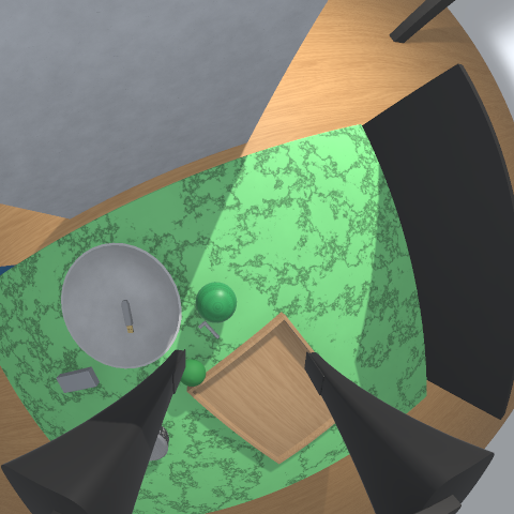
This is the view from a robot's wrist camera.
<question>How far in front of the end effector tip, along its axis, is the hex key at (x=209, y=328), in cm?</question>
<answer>21.7</answer>
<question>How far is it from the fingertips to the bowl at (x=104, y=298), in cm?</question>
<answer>28.0</answer>
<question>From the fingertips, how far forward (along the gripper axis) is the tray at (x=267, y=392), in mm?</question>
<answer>233</answer>
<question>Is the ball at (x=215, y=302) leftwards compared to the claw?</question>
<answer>yes</answer>
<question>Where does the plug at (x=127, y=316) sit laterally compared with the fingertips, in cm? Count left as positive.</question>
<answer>15.9</answer>
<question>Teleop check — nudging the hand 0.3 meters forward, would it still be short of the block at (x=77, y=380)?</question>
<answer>no</answer>
